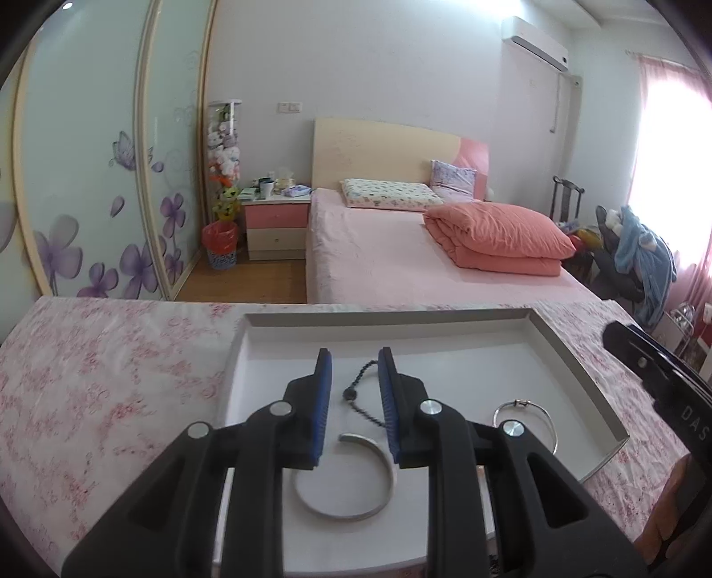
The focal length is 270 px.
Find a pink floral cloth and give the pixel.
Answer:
[111, 378]

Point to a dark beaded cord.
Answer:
[352, 393]

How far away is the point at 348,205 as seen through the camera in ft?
5.382

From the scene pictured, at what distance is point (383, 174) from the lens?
195.9 cm

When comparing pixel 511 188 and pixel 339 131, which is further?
pixel 511 188

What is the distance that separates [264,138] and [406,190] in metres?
1.116

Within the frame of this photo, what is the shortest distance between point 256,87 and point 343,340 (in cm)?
209.8

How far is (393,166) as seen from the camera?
193.6cm

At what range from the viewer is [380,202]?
5.371 feet

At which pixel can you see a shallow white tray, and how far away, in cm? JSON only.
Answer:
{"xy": [574, 369], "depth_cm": 20.9}

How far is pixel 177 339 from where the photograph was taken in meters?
0.237

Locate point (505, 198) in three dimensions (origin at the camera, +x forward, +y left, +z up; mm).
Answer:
(2298, -1480, 908)

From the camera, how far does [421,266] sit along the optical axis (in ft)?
3.581

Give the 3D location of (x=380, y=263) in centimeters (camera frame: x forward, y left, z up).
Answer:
(108.4, -10.0, 10.6)

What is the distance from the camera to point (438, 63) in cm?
155.1

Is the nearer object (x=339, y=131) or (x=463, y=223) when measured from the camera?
(x=463, y=223)

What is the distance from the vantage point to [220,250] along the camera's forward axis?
1659 mm

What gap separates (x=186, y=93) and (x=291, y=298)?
158.2 centimetres

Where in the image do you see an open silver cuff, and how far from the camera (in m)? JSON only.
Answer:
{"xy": [378, 479], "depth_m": 0.148}

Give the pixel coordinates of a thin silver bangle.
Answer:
(534, 411)

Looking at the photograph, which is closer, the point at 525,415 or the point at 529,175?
the point at 525,415

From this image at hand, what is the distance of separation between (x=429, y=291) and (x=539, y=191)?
243.1cm
